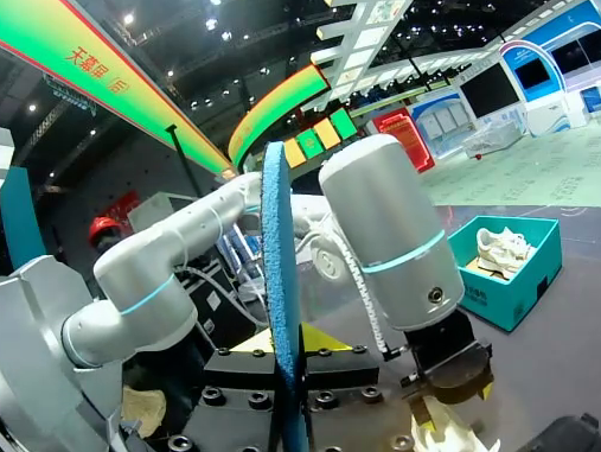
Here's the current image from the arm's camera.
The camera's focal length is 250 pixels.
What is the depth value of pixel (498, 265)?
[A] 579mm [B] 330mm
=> A
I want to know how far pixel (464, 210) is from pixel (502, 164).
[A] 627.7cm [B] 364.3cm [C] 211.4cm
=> C
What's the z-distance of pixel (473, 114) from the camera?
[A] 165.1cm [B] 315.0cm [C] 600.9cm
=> C
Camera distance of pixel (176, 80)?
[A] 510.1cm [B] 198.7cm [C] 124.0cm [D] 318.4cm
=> A
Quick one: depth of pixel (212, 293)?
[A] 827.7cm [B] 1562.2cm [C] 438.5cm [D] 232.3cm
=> D
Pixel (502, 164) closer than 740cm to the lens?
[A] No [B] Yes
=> B
